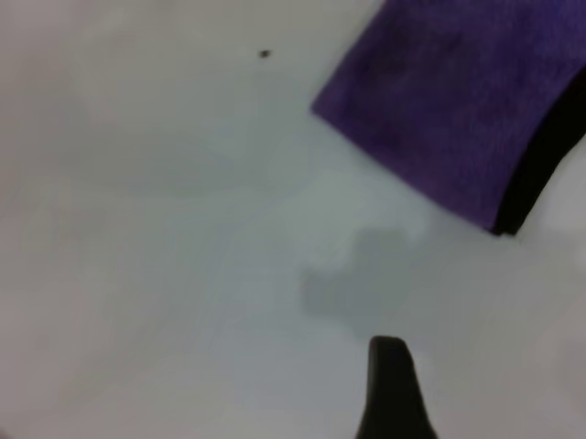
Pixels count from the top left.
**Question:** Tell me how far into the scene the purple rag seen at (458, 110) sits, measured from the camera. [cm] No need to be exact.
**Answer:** 26

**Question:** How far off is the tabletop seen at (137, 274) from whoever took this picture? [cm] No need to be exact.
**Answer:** 30

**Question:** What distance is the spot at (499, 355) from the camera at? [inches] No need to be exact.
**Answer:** 11

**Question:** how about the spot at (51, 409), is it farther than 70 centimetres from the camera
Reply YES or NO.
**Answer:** NO

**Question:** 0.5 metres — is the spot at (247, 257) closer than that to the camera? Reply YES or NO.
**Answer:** YES

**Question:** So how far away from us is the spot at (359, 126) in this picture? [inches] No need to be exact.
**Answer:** 11

